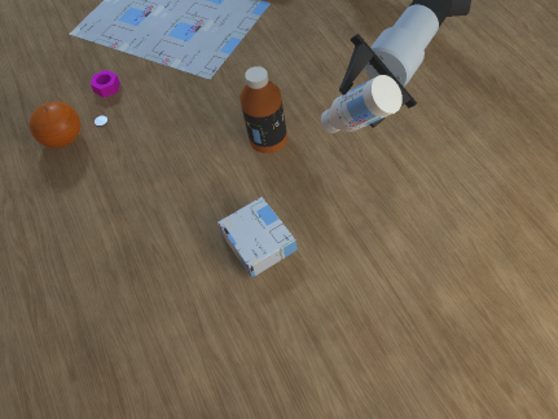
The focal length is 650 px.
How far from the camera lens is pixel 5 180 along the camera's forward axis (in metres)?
0.992

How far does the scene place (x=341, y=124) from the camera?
30.31 inches

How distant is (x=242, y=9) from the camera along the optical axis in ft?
3.796

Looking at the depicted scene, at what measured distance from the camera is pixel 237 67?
107.5cm

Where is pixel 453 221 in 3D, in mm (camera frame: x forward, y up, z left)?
(866, -17, -235)

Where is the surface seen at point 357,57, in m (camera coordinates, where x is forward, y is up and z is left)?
(0.776, 0.185, -0.096)

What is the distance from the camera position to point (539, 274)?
0.809m

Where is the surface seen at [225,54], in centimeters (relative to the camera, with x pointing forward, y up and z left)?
(109.5, 26.2, 9.0)

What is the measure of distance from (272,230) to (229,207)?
0.303 feet

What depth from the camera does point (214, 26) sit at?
1.139 m

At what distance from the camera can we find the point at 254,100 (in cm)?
88.3

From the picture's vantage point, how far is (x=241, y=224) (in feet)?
2.849

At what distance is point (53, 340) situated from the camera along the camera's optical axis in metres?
0.839
